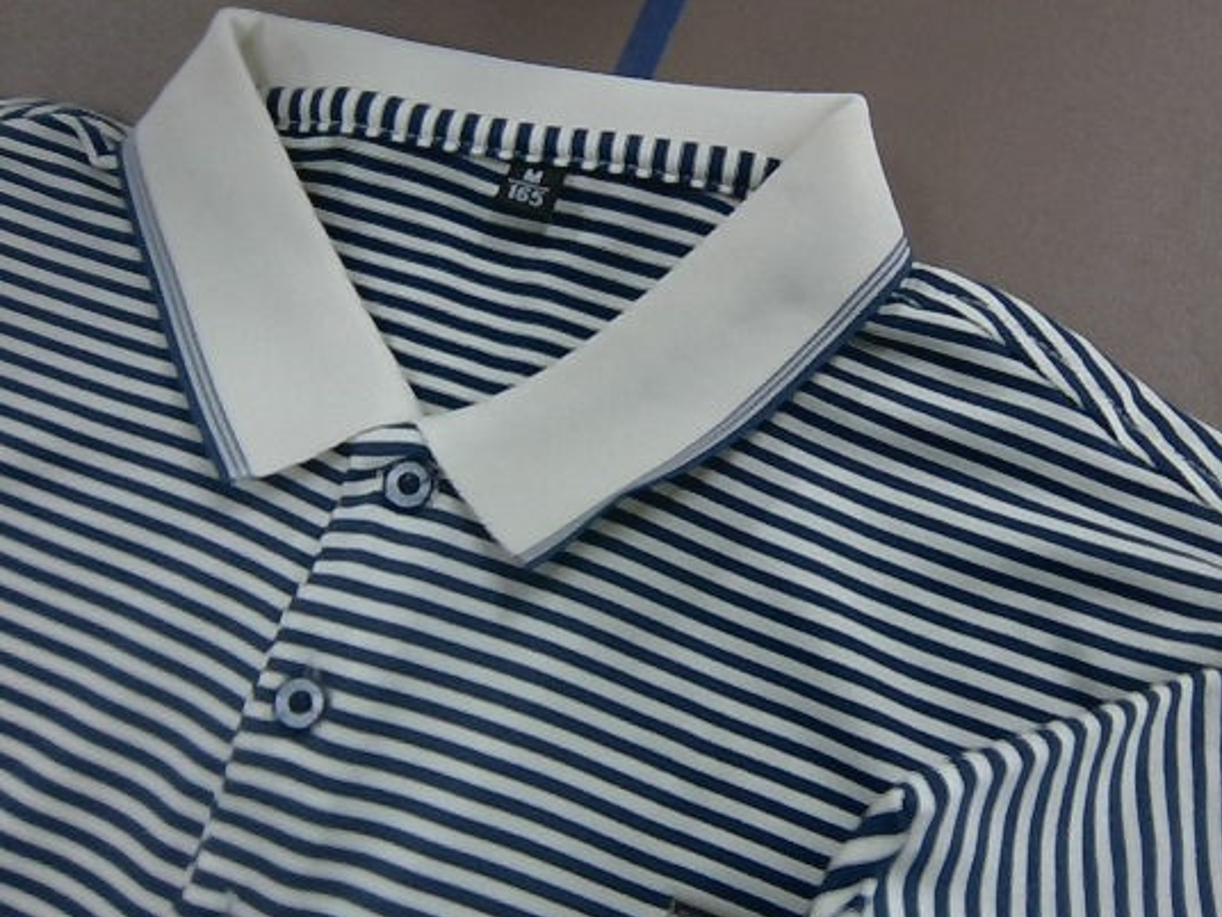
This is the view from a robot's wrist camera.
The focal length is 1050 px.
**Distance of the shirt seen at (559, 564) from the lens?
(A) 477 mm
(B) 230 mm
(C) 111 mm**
(B) 230 mm

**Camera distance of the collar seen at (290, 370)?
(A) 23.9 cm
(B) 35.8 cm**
(A) 23.9 cm

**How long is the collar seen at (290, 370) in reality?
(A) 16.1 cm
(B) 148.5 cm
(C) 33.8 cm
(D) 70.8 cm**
(A) 16.1 cm

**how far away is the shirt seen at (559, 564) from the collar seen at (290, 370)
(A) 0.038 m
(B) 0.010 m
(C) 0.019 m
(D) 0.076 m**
(D) 0.076 m

